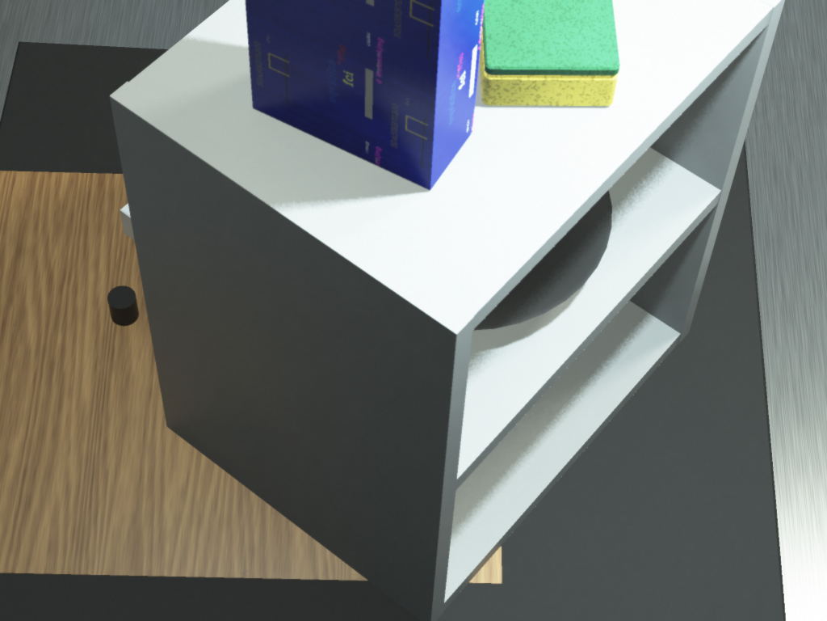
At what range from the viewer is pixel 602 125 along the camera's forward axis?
0.837m

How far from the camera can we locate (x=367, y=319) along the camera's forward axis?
81.4 cm

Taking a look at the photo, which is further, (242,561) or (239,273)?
(242,561)

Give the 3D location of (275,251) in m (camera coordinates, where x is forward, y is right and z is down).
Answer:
(0.830, -0.066, -0.028)

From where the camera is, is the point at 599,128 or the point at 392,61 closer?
the point at 392,61

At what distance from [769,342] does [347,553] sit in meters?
0.944

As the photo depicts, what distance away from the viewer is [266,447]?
3.305 ft

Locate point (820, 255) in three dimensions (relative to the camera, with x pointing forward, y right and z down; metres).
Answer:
(1.939, 0.456, -0.062)

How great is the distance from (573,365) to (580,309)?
16.3 centimetres

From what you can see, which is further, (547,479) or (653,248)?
(547,479)

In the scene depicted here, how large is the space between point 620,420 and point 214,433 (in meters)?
0.261

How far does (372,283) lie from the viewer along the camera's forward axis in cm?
78.7

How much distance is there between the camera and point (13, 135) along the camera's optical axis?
4.031 ft

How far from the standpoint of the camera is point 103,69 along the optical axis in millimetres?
1266

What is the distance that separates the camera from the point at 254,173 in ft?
2.670

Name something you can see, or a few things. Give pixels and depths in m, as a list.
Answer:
- cap [123,306]: 1.124 m

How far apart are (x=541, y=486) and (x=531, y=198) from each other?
0.304 meters

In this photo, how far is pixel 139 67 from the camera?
49.93 inches
